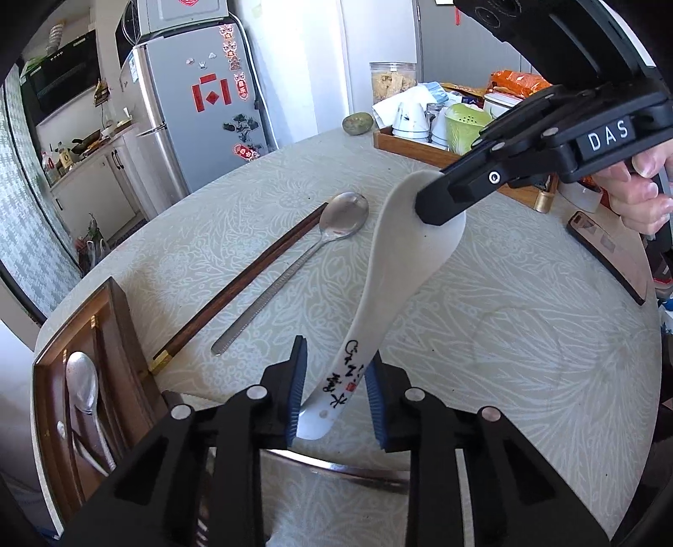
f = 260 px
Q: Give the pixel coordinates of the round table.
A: column 484, row 337
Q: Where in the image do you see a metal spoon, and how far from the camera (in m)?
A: column 343, row 216, 0.227 m
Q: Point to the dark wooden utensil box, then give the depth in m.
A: column 122, row 320, 0.170 m
